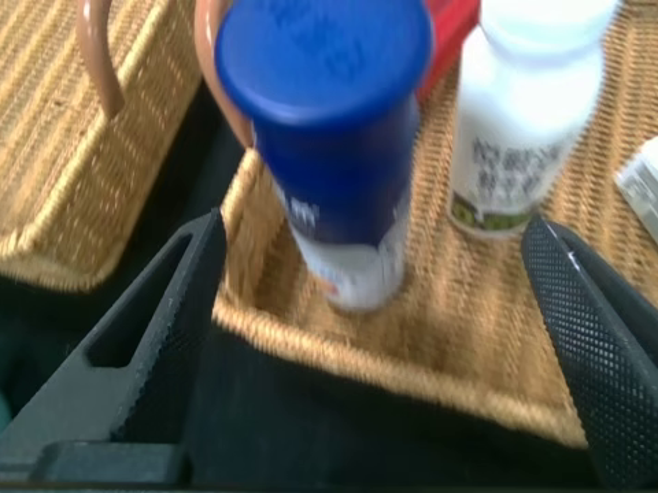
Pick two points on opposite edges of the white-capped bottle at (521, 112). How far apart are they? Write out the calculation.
Real size ≈ 4.9 cm
Edges: (456, 99), (585, 125)
Size in pixels = √((585 − 456)² + (125 − 99)²) = 132 px
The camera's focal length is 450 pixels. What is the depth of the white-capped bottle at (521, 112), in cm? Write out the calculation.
Distance = focal length × real size / size in pixels = 450 × 4.9 / 132 = 16.7 cm
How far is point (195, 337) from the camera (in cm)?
10.0
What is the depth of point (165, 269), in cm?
10.1
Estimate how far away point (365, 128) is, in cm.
9.9
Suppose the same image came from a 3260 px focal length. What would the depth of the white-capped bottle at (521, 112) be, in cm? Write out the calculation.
Distance = focal length × real size / size in pixels = 3260 × 4.9 / 132 = 121.0 cm
